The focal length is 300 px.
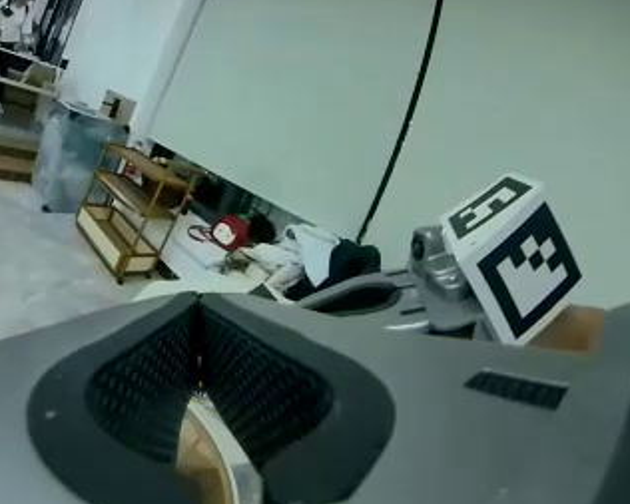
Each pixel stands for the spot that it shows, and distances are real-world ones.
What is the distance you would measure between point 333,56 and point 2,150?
108.54 inches

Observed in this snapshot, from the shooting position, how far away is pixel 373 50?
56.45 inches

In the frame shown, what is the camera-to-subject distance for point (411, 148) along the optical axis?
4.805 feet

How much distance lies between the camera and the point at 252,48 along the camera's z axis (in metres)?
1.647

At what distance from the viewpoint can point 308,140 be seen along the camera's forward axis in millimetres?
1635

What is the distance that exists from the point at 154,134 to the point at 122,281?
1.215m

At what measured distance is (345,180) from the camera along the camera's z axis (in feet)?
5.260

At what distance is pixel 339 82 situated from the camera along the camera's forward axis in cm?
152.3

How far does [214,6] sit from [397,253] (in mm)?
2093

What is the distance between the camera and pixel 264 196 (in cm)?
176.7

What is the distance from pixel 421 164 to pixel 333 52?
76.6 centimetres

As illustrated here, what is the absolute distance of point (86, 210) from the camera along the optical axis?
1604 mm

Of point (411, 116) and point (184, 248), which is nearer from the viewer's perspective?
point (411, 116)

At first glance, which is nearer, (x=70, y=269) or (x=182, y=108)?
(x=70, y=269)

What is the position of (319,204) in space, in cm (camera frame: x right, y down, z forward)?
(3.2, -24.9, 167.2)

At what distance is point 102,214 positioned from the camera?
179.7cm

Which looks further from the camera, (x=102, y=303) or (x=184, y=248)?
(x=184, y=248)

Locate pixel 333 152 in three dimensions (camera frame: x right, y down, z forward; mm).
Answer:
(118, -510, 1600)

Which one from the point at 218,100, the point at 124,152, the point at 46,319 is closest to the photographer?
the point at 46,319

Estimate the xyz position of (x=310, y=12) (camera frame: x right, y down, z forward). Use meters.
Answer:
(0.082, -1.387, 1.493)

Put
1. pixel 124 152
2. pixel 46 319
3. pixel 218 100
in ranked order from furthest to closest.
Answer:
pixel 218 100
pixel 124 152
pixel 46 319

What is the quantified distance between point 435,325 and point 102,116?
2.350 m

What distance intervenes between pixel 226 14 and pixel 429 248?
229.2 centimetres
